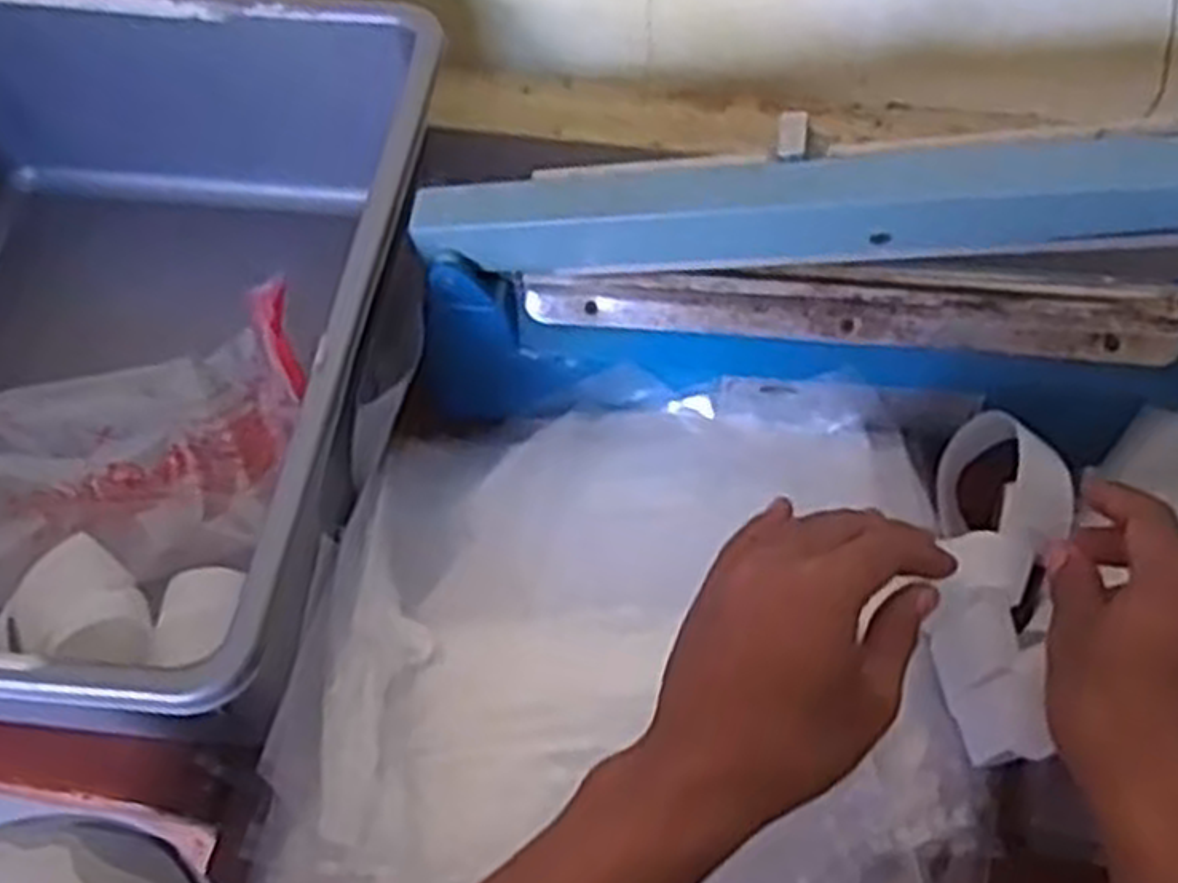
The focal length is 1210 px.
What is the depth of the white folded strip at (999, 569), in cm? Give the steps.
Opposite edges: (1010, 415), (988, 769)
True size ≈ 16.1 cm
Size in the image = sqrt((1010 - 988)^2 + (769 - 415)^2) = 355 px
Distance from the camera = focal length * true size / size in the image = 1210 * 16.1 / 355 = 54.9 cm
